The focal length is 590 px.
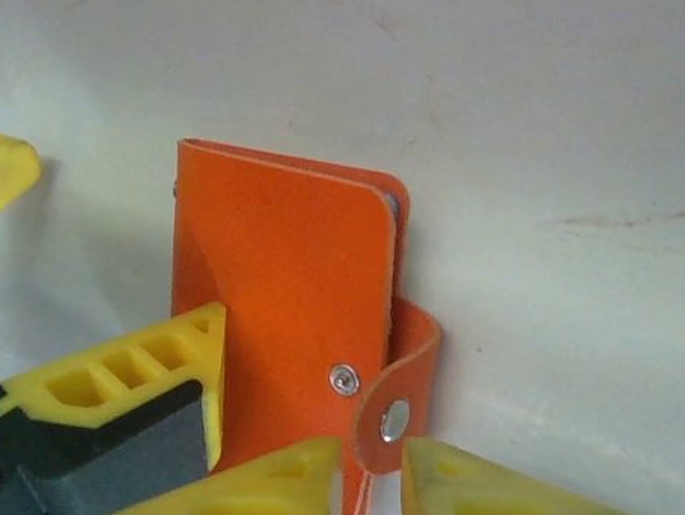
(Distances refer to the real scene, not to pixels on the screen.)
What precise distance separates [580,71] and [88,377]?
0.398 feet

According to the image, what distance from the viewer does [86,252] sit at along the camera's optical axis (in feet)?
0.701

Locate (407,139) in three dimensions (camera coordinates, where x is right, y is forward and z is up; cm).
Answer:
(1.6, 14.2, 2.8)

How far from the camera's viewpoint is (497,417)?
0.469 ft

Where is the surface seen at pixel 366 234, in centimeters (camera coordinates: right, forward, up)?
(0.6, 13.6, 0.5)

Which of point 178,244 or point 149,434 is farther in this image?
point 178,244

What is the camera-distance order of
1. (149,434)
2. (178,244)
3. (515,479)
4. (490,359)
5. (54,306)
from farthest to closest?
1. (54,306)
2. (178,244)
3. (490,359)
4. (149,434)
5. (515,479)

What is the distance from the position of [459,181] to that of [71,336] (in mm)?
166

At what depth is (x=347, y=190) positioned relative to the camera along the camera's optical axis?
0.449 ft

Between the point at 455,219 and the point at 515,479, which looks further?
the point at 455,219

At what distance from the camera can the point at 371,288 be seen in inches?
5.44

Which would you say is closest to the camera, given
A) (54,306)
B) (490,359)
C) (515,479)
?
(515,479)

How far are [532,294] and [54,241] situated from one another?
175 millimetres

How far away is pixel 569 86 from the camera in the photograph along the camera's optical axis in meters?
0.121

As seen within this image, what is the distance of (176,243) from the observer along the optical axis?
0.172 metres

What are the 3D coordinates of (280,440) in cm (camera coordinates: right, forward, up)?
(-1.7, 16.7, -5.1)

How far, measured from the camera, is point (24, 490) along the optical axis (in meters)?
0.108

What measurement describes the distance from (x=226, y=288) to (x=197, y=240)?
16 mm

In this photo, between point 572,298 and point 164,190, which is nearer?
point 572,298

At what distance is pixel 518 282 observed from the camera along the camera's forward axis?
13.4 centimetres

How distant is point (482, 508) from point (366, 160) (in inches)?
3.76

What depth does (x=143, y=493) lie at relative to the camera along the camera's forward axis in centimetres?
12.9

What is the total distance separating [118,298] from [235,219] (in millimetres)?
77
